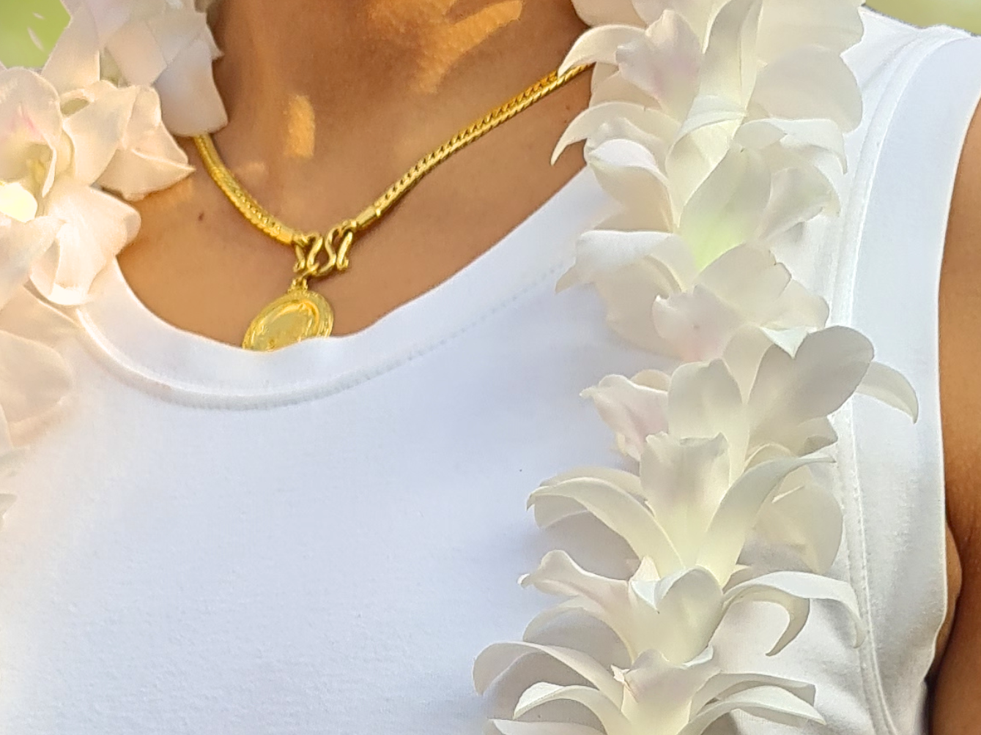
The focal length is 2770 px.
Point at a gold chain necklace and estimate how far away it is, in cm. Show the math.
Pixel: (340, 239)
Edges: (243, 342), (585, 64)
Span in pixels = sqrt((585 - 243)**2 + (342 - 64)**2) = 441 px
Real span ~ 12.2 cm
Depth = focal length * real span / span in pixels = 2770 * 12.2 / 441 = 76.6 cm
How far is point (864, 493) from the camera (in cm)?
65.5
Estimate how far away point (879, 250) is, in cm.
66.8
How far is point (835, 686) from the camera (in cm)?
65.8
